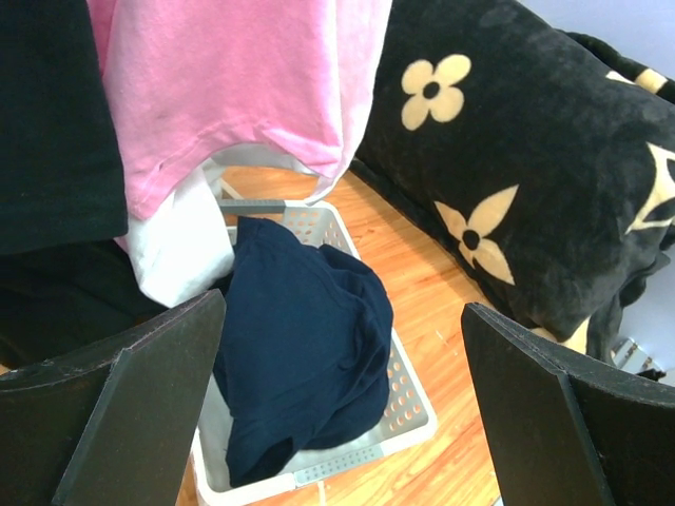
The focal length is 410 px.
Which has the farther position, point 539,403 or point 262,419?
point 262,419

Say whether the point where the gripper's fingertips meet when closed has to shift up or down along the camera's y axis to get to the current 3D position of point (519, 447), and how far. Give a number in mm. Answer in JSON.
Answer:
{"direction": "down", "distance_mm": 28}

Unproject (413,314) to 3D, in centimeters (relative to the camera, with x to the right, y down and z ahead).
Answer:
(9.6, 7.9, 56.4)

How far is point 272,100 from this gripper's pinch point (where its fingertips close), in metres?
0.153

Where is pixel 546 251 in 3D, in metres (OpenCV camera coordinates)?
(0.258, -0.007, 0.520)

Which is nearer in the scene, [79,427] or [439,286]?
[79,427]

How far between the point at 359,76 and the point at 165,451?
0.694ft

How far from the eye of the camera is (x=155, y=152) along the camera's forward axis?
247 mm

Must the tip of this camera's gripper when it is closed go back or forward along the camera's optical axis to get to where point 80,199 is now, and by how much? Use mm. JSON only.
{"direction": "forward", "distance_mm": 38}

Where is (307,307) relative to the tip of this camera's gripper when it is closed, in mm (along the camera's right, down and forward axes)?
(-29, 23, 190)

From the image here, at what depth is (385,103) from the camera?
0.619m

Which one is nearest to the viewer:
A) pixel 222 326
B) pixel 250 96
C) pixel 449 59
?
pixel 222 326

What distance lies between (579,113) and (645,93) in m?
0.101

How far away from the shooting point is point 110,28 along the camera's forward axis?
20.4cm

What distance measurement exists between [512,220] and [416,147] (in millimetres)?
173

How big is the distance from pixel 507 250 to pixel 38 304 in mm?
510

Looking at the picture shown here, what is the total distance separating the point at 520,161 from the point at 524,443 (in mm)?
486

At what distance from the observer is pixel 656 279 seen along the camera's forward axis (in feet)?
2.164

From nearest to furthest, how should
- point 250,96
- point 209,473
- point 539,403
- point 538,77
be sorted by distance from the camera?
point 539,403
point 250,96
point 209,473
point 538,77

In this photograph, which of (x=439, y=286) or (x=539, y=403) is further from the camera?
(x=439, y=286)

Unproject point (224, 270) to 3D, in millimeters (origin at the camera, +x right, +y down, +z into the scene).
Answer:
(-101, 11, 347)

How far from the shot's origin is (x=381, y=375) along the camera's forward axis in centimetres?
39.3

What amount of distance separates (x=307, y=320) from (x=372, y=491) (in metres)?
0.191

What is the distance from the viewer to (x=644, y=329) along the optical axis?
0.695 meters

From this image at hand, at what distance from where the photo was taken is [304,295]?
338 millimetres

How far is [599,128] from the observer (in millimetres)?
483

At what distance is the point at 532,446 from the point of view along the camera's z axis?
3.67 inches
